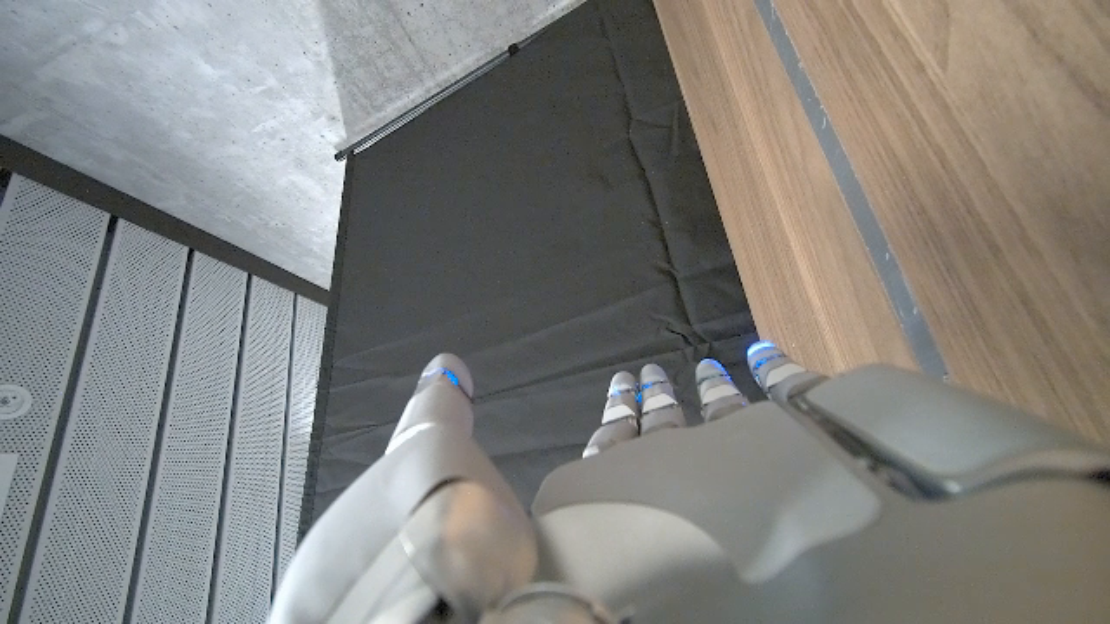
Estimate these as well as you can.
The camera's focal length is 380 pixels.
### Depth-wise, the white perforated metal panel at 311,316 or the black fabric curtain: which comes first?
The black fabric curtain.

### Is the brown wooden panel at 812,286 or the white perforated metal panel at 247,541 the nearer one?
The brown wooden panel.

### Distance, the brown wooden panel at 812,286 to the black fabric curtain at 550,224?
518 mm.

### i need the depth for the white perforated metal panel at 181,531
1171 mm.

